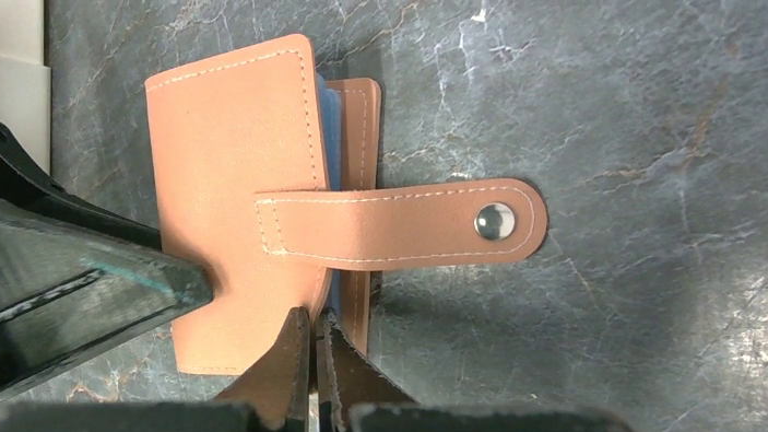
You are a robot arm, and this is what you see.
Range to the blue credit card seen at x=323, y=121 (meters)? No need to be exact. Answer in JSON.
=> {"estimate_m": 0.14}
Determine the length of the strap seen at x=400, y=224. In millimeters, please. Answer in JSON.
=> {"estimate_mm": 80}
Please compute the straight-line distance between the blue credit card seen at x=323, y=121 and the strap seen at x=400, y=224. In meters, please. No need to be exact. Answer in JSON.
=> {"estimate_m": 0.04}
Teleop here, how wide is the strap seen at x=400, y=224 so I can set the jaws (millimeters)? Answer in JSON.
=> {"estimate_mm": 21}
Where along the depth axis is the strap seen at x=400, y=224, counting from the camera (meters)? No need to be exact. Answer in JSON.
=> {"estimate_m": 0.13}
